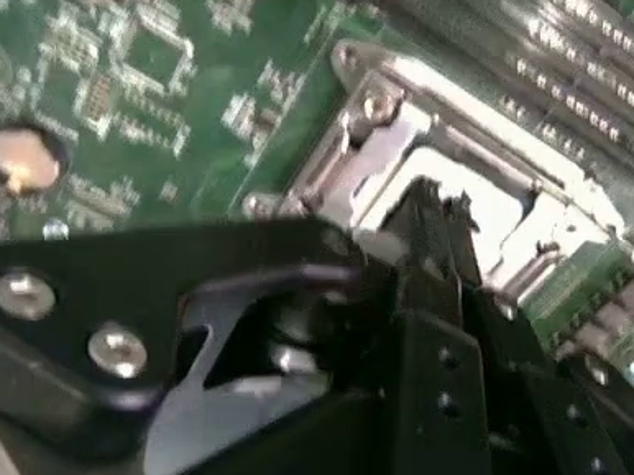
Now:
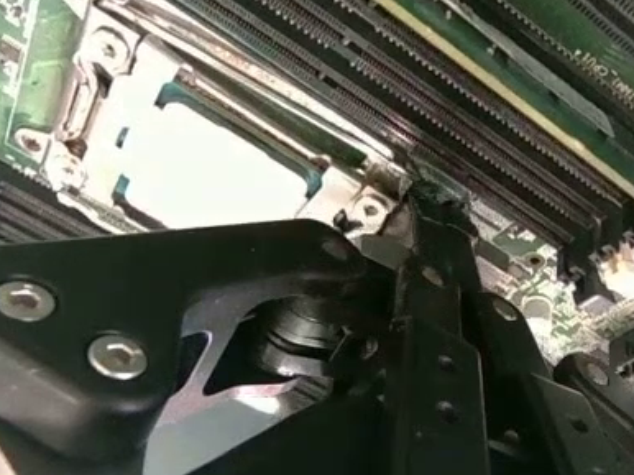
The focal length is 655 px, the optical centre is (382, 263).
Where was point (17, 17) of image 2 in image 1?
[282, 91]
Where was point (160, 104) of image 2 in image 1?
[409, 150]
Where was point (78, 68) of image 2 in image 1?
[335, 128]
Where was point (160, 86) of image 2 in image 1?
[413, 134]
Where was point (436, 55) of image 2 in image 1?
out of view
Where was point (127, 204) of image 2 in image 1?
hidden
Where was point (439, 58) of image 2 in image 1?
out of view
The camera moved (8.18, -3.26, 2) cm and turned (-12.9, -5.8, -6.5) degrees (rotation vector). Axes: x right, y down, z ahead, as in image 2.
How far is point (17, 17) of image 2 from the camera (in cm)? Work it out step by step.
Match in image 1: (282, 91)
Lens distortion: small
Without the rotation = (282, 91) rotated by (12.9, 5.8, 6.5) degrees = (374, -85)
Shift in x = 374 − 17 = 357 px
Pixels from centre = 374 − 382 = -8 px
Depth = (focal length × move right − pixels from centre × move ahead) / shift = (655 × 8.18 − (-8) × 2) / 357 = (5357.9 − (-16)) / 357 = 5373.9 / 357 = 15.1 cm
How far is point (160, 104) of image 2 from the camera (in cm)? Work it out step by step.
Match in image 1: (409, 150)
Lens distortion: small
Without the rotation = (409, 150) rotated by (12.9, 5.8, 6.5) degrees = (503, -5)
Shift in x = 503 − 160 = 343 px
Pixels from centre = 503 − 382 = 121 px
Depth = (focal length × move right − pixels from centre × move ahead) / shift = (655 × 8.18 − 121 × 2) / 343 = (5357.9 − 242) / 343 = 5115.9 / 343 = 14.9 cm
